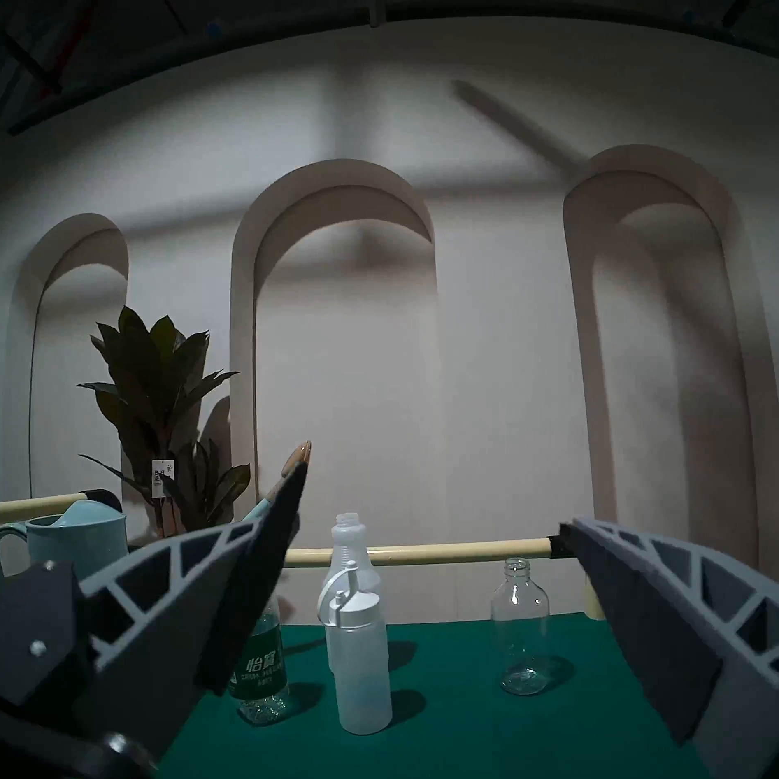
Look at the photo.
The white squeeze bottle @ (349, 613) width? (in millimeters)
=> roughly 54 millimeters
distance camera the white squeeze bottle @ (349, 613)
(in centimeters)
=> Somewhere near 34.6 centimeters.
